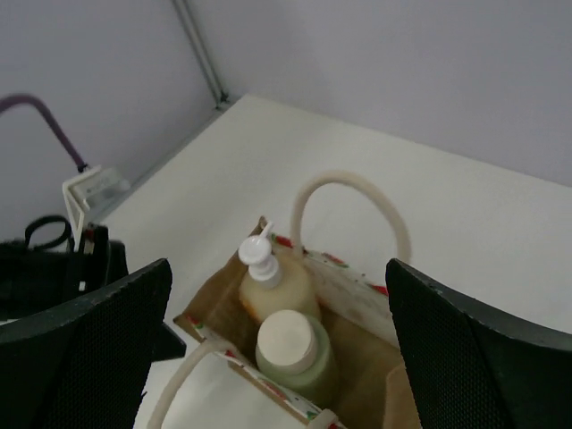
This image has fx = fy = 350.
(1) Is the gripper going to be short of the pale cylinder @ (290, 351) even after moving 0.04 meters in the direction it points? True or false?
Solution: False.
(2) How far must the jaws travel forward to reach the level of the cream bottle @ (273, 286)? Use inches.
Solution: 3.6 inches.
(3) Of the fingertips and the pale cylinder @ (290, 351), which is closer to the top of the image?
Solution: The fingertips.
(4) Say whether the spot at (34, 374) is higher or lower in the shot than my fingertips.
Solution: Lower.
